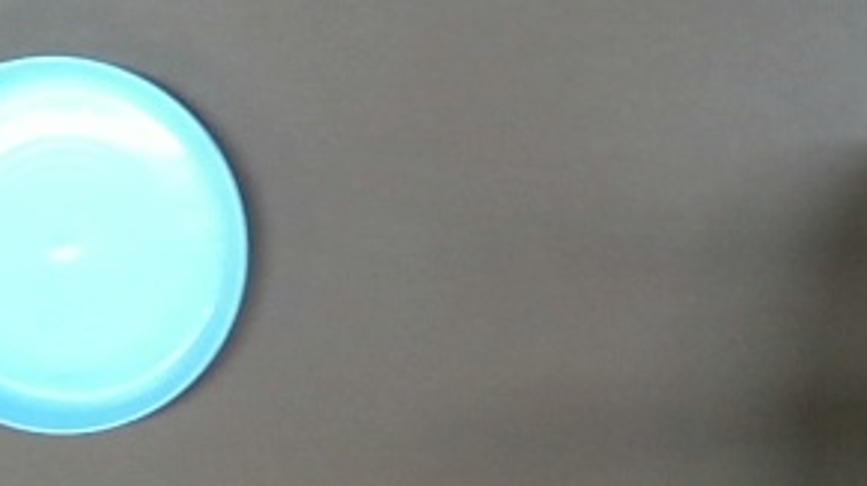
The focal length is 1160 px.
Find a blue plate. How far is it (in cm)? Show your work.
Location: (55, 225)
Edge pixels: (58, 58), (58, 433)
Apparent span = 433 - 58 = 375 px
Physical span ~ 18.5 cm
Distance from the camera = focal length * physical span / apparent span = 1160 * 18.5 / 375 = 57.2 cm
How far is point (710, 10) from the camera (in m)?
0.570
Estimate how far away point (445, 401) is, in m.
0.595
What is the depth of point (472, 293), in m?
0.588
